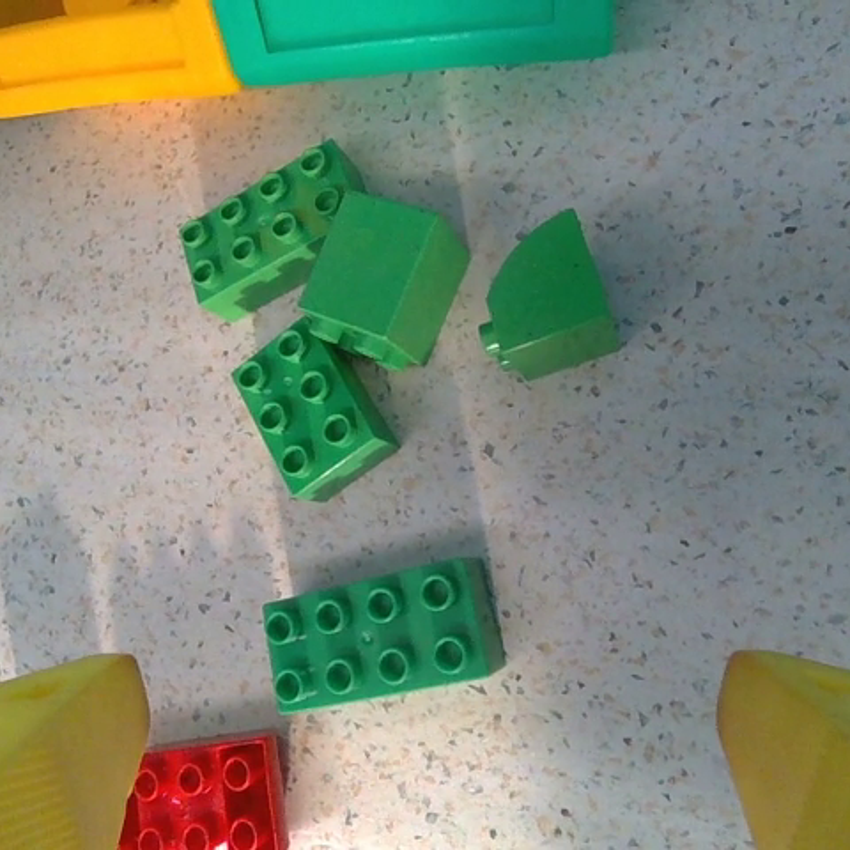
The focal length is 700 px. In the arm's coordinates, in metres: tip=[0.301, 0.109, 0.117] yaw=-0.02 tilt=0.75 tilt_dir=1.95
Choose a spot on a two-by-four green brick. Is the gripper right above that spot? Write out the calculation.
Two-by-four green brick: at (420, 627)
Where the gripper would land: (561, 638)
Offset right in the picture ≈ -0.034 m
Offset up in the picture ≈ 0.003 m
Picture right, in the arm's axes = (cos(yaw), sin(yaw)) = (cos(-0.02), sin(-0.02)) = (1.000, -0.020)
Picture up, in the arm's axes = (-sin(yaw), cos(yaw)) = (0.020, 1.000)
Move = offset right × picture right + offset up × picture up = -0.034 × (1.000, -0.020) + 0.003 × (0.020, 1.000) = (-0.034, 0.004) m
Target = tip + move = (0.301, 0.109) + (-0.034, 0.004) = (0.267, 0.113) m
Length of the move = √((-0.034)² + 0.004²) = 0.034 m
Lined up (within 0.02 m)? 0.034 ≥ 0.02, so no
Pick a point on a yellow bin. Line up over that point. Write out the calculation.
Yellow bin: at (30, 57)
Where the gripper would land: (561, 638)
Offset right in the picture ≈ -0.173 m
Offset up in the picture ≈ 0.203 m
Picture right, in the arm's axes = (cos(yaw), sin(yaw)) = (cos(-0.02), sin(-0.02)) = (1.000, -0.020)
Picture up, in the arm's axes = (-sin(yaw), cos(yaw)) = (0.020, 1.000)
Move = offset right × picture right + offset up × picture up = -0.173 × (1.000, -0.020) + 0.203 × (0.020, 1.000) = (-0.169, 0.206) m
Target = tip + move = (0.301, 0.109) + (-0.169, 0.206) = (0.132, 0.315) m
Length of the move = √((-0.169)² + 0.206²) = 0.266 m
Lined up before moving (within 0.02 m)? 0.266 ≥ 0.02, so no
